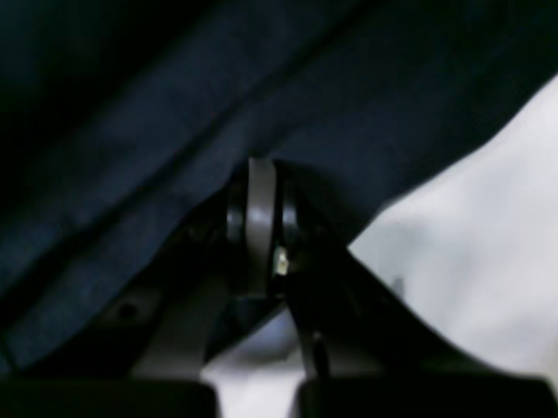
Given the spot at pixel (131, 159) and the spot at pixel (393, 253), return the one closer to the camera. Reply in plain English.
Answer: The spot at pixel (131, 159).
Given the T-shirt located at (108, 146) and the spot at pixel (485, 188), return the one closer to the camera. Reply in plain English.
Answer: The T-shirt located at (108, 146).
Given the spot at pixel (418, 107) and the spot at pixel (545, 209), return the one closer to the camera. Reply in plain English.
Answer: The spot at pixel (418, 107).
